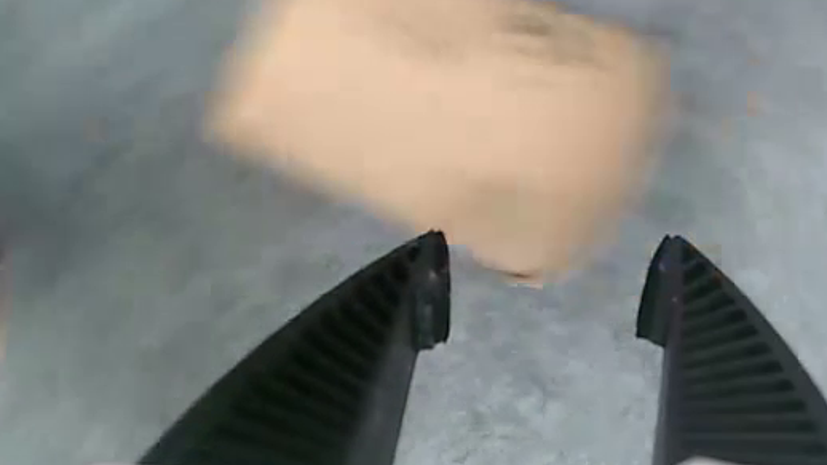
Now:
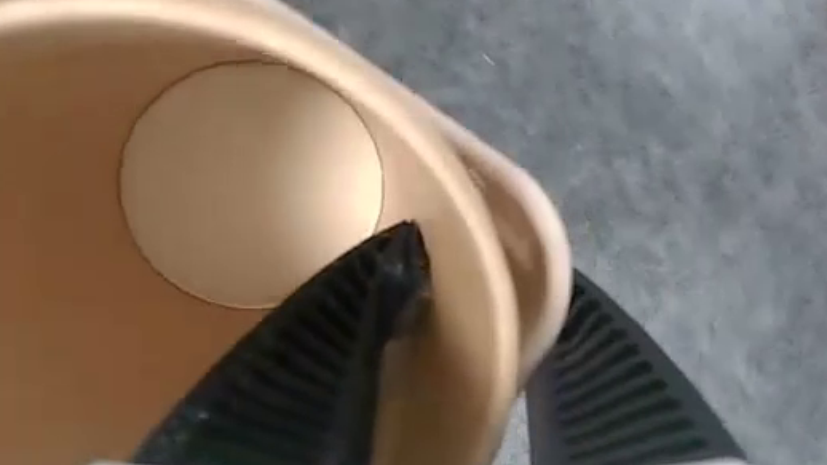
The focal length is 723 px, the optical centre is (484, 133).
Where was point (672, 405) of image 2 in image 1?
on the gripper
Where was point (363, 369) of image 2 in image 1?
on the gripper
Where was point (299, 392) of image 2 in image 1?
on the gripper
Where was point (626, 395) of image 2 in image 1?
on the gripper
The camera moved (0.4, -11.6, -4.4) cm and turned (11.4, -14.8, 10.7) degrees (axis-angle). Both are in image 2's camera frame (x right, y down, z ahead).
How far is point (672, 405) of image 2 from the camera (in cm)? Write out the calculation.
Match in image 1: it moves with the camera, so can't triangulate
Depth by eye ≈ 9.0 cm
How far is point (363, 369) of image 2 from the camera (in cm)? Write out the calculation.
Match in image 1: it moves with the camera, so can't triangulate
Depth by eye ≈ 9.9 cm
